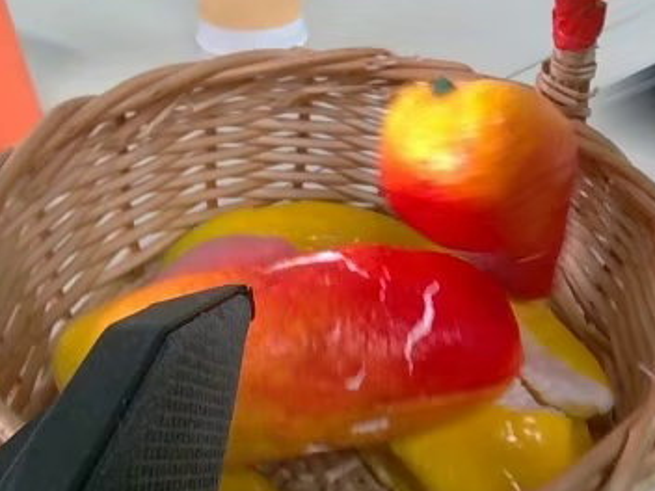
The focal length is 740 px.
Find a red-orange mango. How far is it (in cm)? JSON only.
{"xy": [475, 179], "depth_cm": 18.1}
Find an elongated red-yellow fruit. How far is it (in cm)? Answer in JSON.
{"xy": [339, 343], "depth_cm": 16.8}
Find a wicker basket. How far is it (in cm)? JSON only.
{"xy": [618, 350], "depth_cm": 22.0}
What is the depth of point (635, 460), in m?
0.138
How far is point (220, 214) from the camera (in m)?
0.269
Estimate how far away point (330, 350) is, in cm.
16.8
